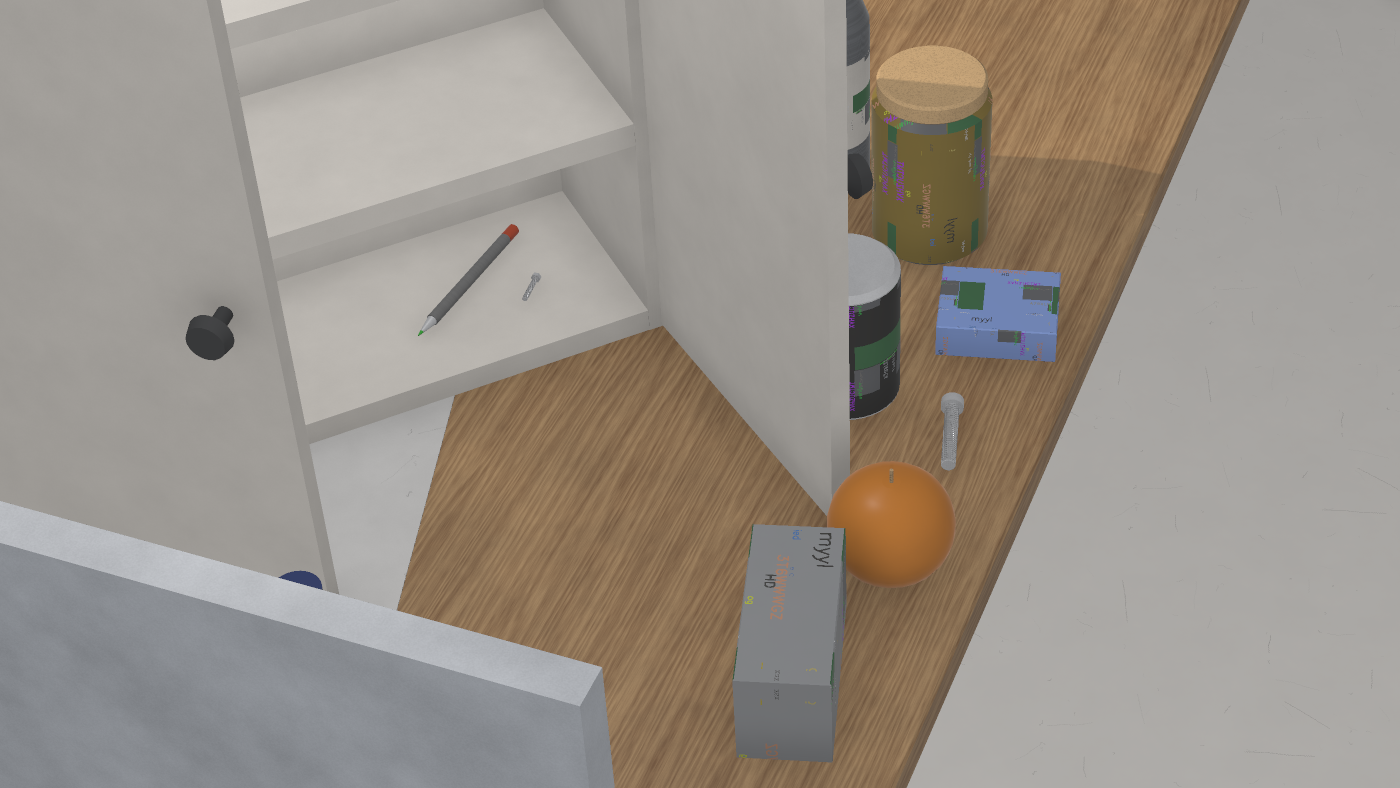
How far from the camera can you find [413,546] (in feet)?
5.576

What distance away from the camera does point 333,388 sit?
1792mm

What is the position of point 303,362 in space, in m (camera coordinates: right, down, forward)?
(-0.276, -0.022, 1.813)

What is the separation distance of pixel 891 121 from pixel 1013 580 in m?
0.841

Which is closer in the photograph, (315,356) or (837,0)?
(837,0)

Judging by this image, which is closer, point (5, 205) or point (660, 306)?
point (5, 205)

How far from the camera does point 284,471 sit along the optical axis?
1.567 meters

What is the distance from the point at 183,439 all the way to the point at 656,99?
38.1cm

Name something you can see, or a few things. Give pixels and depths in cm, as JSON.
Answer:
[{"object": "box", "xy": [790, 643], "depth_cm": 152.8}, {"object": "bolt", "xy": [950, 428], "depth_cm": 174.3}]

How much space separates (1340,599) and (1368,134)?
2.495 feet

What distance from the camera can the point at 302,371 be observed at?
1806 millimetres

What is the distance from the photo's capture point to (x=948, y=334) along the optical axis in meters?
1.803

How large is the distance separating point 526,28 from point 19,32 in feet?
1.629

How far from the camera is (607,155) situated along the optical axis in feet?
5.933

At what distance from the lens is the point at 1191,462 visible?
266.1 cm

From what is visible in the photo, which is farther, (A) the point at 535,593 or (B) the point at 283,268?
(B) the point at 283,268

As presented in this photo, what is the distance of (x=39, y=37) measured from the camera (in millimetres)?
1388

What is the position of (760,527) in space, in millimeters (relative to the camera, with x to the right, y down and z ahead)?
(37, 82, 1601)
